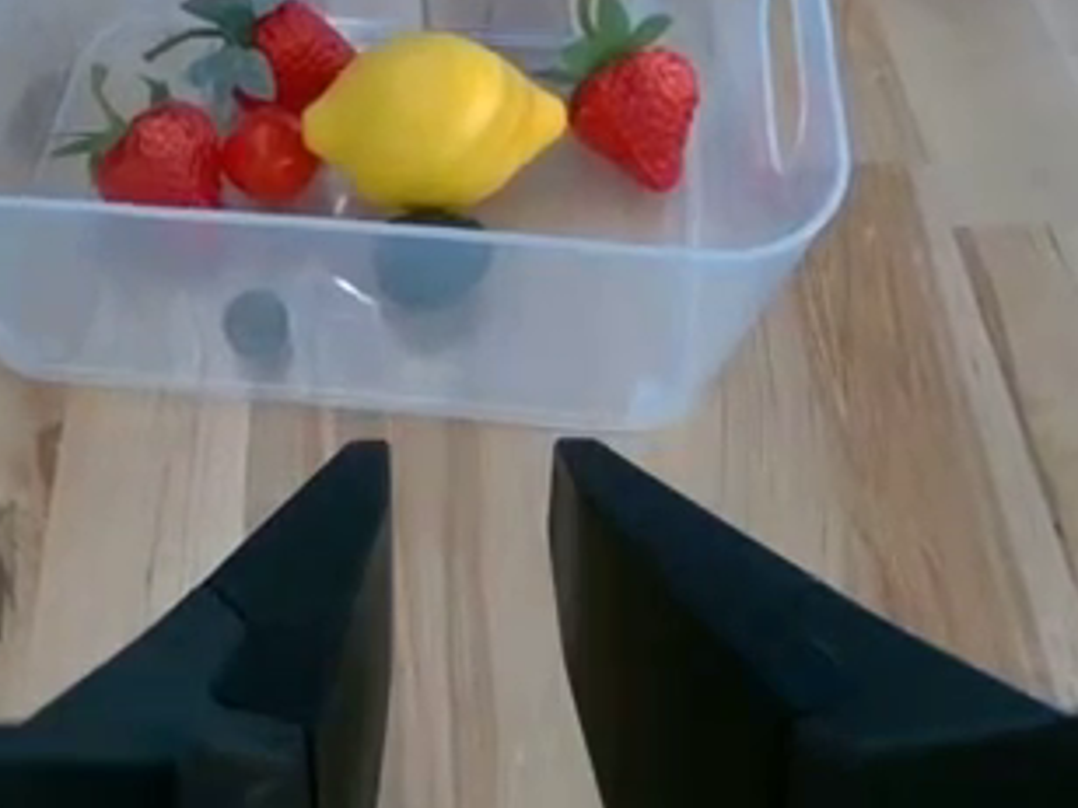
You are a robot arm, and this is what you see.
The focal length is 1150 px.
[request] What gripper opening do I need for the small red fruit @ (267, 155) (millimetres)?
[reply] About 23 mm.
[request] Let me know the depth of the lemon @ (432, 120). Use millimetres.
[reply] The lemon @ (432, 120) sits about 267 mm away.
[request] Q: distance between the lemon @ (432, 120) and the small red fruit @ (267, 155) (millimetres)?
[reply] Just about 44 mm.
[request] Judging by the image, how wide do you think the lemon @ (432, 120) is (millimetres)?
[reply] About 46 mm, judging by the image.
